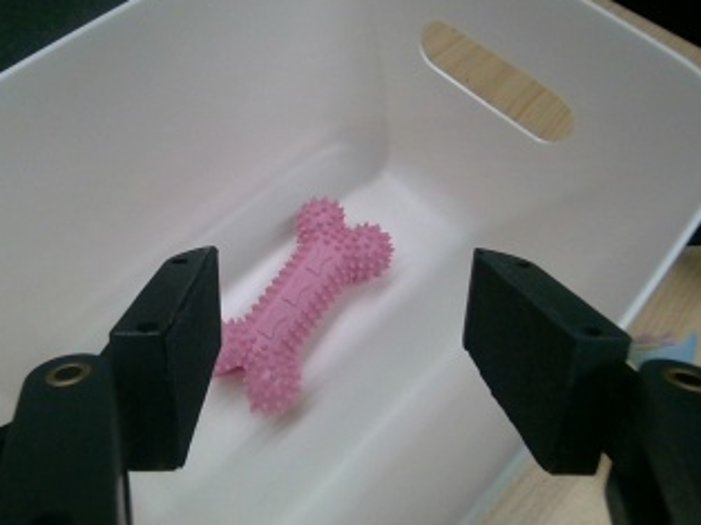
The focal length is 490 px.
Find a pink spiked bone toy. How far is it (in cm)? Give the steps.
Location: (340, 255)
Edges: (246, 386), (350, 227)
Apparent size = sqrt((350 - 246)**2 + (386 - 227)**2) = 190 px
Real size ~ 9.9 cm
Depth = focal length * real size / apparent size = 490 * 9.9 / 190 = 25.5 cm
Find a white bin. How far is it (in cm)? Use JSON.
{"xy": [228, 103], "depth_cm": 24.4}
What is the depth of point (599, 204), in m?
0.211
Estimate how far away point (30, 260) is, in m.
0.213
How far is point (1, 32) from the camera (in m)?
1.318
